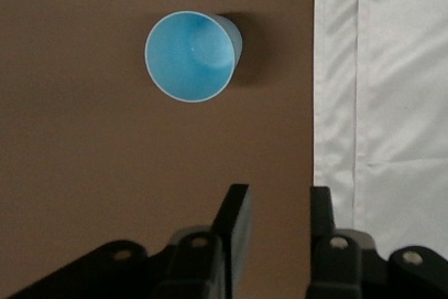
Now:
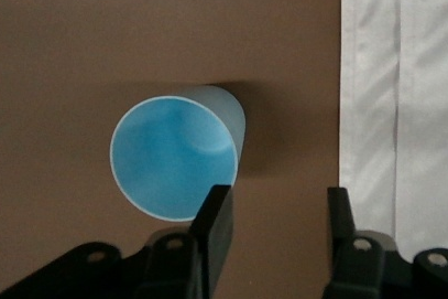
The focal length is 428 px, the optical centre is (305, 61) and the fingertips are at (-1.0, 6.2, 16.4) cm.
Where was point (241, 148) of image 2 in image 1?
[237, 63]
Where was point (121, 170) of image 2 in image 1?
[153, 65]
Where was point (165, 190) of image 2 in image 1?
[183, 84]
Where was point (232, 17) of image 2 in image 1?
out of view
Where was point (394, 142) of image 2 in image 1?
[355, 59]
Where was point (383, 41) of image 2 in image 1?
out of view
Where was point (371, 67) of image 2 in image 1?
[337, 1]
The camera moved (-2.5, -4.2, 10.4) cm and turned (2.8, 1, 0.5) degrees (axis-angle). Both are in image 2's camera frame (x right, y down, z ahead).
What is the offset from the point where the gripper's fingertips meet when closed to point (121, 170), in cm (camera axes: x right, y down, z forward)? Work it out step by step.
Match in image 1: (153, 65)
Lens distortion: small
With the camera's turn undone = (153, 65) rotated by (-2.8, -1, -0.5) degrees = (144, 87)
Shift in y = 87 - 170 = -83 px
Pixels from centre = 87 - 61 = 26 px
Depth = (focal length * move down - pixels from centre * move ahead) / shift = (428 * (-4.2) - 26 * 10.4) / (-83) = (-1797.6 - 270.4) / (-83) = -2068 / (-83) = 24.9 cm
Right of the camera = (x - centre x) * depth / focal length = (121 - 305) * 24.9 / 428 = -10.7 cm
Down from the camera = (y - centre y) * depth / focal length = (170 - 61) * 24.9 / 428 = 6.3 cm
From the fingertips = (right, down, depth) - fingertips = (-10.7, 6.3, 24.9) - (-1.0, 6.2, 16.4) = (-9.7, 0.1, 8.5) cm
Would the fingertips close on that exact spot? no
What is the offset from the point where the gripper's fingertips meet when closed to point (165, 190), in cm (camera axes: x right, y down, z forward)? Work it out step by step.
Match in image 1: (183, 84)
Lens distortion: small
With the camera's turn undone = (183, 84) rotated by (-2.8, -1, -0.5) degrees = (175, 106)
Shift in y = 106 - 190 = -84 px
Pixels from centre = 106 - 61 = 45 px
Depth = (focal length * move down - pixels from centre * move ahead) / shift = (428 * (-4.2) - 45 * 10.4) / (-84) = (-1797.6 - 468) / (-84) = -2265.6 / (-84) = 27.0 cm
Right of the camera = (x - centre x) * depth / focal length = (165 - 305) * 27.0 / 428 = -8.8 cm
Down from the camera = (y - centre y) * depth / focal length = (190 - 61) * 27.0 / 428 = 8.1 cm
From the fingertips = (right, down, depth) - fingertips = (-8.8, 8.1, 27.0) - (-1.0, 6.2, 16.4) = (-7.8, 1.9, 10.6) cm
Would the fingertips close on that exact spot? no
